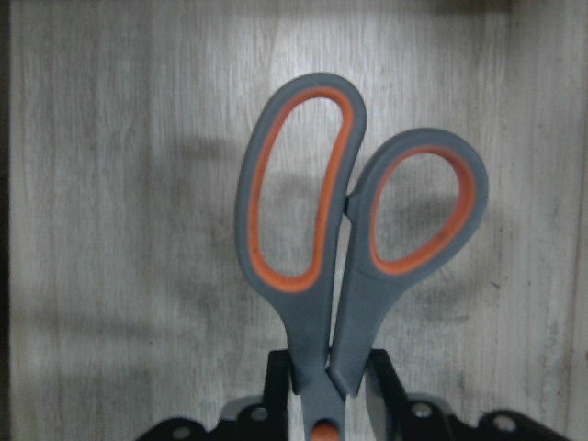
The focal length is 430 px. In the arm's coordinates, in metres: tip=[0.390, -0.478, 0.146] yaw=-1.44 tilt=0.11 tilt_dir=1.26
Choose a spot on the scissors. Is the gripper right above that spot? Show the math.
Scissors: pixel (374, 280)
Going straight down, the gripper lands at: (327, 375)
Gap right in the picture ≈ 0.017 m
Gap up in the picture ≈ 0.041 m
Picture right, in the arm's axes = (cos(yaw), sin(yaw)) = (cos(-1.44), sin(-1.44)) = (0.130, -0.991)
Picture up, in the arm's axes = (-sin(yaw), cos(yaw)) = (0.991, 0.130)
Move = gap right × picture right + gap up × picture up = 0.017 × (0.130, -0.991) + 0.041 × (0.991, 0.130) = (0.043, -0.012) m
New position = tip + move = (0.390, -0.478) + (0.043, -0.012) = (0.433, -0.490) m
Length of the move = √(0.043² + (-0.012)²) = 0.045 m
Lined up (within 0.02 m)? 0.045 ≥ 0.02, so no
